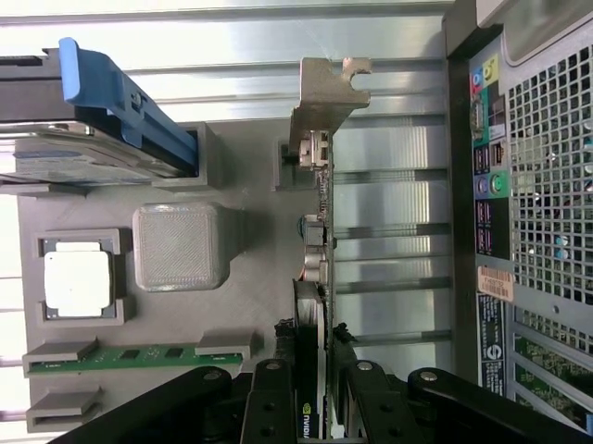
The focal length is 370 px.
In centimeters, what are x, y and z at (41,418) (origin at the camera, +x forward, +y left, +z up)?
(23.7, 16.7, -12.6)

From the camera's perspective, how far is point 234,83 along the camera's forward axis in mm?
260

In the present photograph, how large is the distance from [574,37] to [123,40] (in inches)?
10.63

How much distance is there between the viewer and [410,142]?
26.4cm

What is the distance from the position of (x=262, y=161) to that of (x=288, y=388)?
7.36 inches

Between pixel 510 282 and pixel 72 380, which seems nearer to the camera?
pixel 510 282

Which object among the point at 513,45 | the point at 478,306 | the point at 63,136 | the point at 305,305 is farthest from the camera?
the point at 478,306

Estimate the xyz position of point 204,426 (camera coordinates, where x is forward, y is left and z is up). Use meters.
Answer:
(0.096, 0.024, -0.054)

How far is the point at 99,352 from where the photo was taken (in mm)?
246

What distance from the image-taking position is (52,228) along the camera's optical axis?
25.1cm

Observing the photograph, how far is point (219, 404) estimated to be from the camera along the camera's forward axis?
0.097m

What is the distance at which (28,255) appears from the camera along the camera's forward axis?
252 millimetres

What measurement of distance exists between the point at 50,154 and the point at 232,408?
118 millimetres

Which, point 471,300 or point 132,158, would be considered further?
point 471,300

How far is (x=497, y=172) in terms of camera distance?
0.220 m

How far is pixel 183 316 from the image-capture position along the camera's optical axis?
258 mm

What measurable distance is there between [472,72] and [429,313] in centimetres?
17.1

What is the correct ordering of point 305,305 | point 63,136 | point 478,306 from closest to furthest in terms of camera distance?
point 63,136 → point 305,305 → point 478,306

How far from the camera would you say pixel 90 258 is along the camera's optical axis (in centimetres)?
23.8

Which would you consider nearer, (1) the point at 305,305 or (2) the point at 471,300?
(1) the point at 305,305

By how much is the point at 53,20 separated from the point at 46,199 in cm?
12.9

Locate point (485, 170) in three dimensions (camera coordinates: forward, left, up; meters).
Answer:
(0.234, -0.122, 0.036)

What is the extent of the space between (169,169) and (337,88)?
114 millimetres
